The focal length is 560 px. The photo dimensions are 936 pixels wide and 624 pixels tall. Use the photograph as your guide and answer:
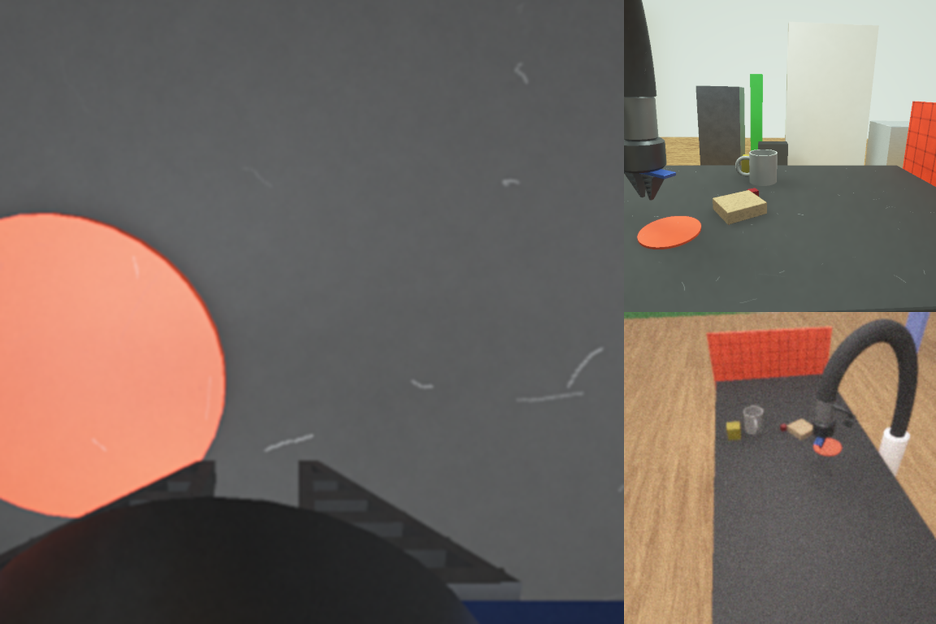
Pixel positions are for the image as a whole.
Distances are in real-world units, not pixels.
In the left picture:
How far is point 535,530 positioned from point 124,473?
0.139 meters

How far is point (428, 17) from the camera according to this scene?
147 millimetres

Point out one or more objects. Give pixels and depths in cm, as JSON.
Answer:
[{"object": "coaster", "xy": [60, 363], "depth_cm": 16.6}]

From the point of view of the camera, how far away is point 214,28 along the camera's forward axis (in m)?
0.146

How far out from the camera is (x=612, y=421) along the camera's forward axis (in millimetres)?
179

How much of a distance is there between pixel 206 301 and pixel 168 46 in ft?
0.230

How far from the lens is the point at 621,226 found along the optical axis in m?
0.163

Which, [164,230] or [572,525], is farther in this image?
[572,525]

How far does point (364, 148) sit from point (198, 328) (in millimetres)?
70

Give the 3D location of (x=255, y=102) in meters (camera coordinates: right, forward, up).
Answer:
(-0.016, 0.151, 0.057)

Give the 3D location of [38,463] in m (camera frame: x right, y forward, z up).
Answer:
(-0.088, 0.175, -0.049)

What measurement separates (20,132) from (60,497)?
114mm

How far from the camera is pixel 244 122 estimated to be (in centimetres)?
15.3

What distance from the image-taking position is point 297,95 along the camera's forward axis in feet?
0.496

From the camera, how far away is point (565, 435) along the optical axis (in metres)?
0.180

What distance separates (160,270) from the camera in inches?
6.27
